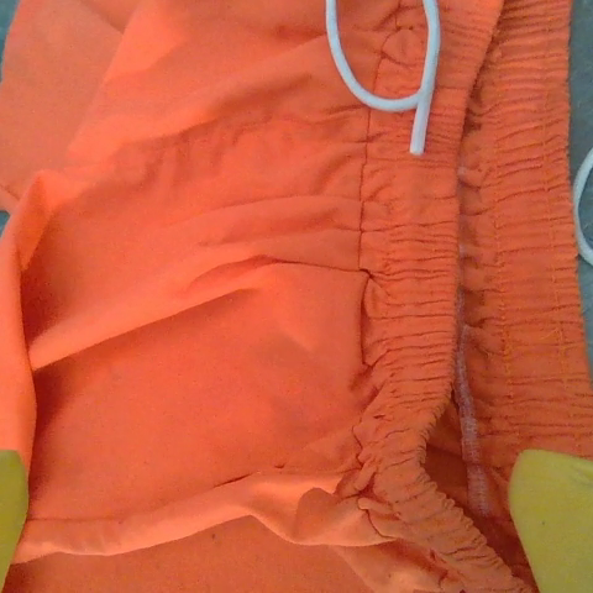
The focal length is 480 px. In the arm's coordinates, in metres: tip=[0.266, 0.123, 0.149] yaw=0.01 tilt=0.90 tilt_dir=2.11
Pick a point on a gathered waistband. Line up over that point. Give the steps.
Gathered waistband: pixel (423, 371)
Going straight down, the gripper lands at: (412, 456)
Gap right in the image ≈ 0.004 m
Gap up in the image ≈ 0.031 m
Image right, in the arm's axes = (cos(yaw), sin(yaw)) = (cos(0.01), sin(0.01)) = (1.000, 0.010)
Image up, in the arm's axes = (-sin(yaw), cos(yaw)) = (-0.010, 1.000)
Move = gap right × image right + gap up × image up = 0.004 × (1.000, 0.010) + 0.031 × (-0.010, 1.000) = (0.004, 0.031) m
Target = tip + move = (0.266, 0.123) + (0.004, 0.031) = (0.270, 0.154) m
Length of the move = √(0.004² + 0.031²) = 0.031 m
Lined up before the move (within 0.02 m)? 0.031 ≥ 0.02, so no
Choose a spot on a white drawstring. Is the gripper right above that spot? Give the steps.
White drawstring: pixel (430, 77)
Going straight down, the gripper lands at: (412, 456)
Gap right in the image ≈ 0.022 m
Gap up in the image ≈ 0.153 m
Image right, in the arm's axes = (cos(yaw), sin(yaw)) = (cos(0.01), sin(0.01)) = (1.000, 0.010)
Image up, in the arm's axes = (-sin(yaw), cos(yaw)) = (-0.010, 1.000)
Move = gap right × image right + gap up × image up = 0.022 × (1.000, 0.010) + 0.153 × (-0.010, 1.000) = (0.020, 0.153) m
Target = tip + move = (0.266, 0.123) + (0.020, 0.153) = (0.286, 0.276) m
Length of the move = √(0.020² + 0.153²) = 0.154 m
Lined up (within 0.02 m)? 0.154 ≥ 0.02, so no
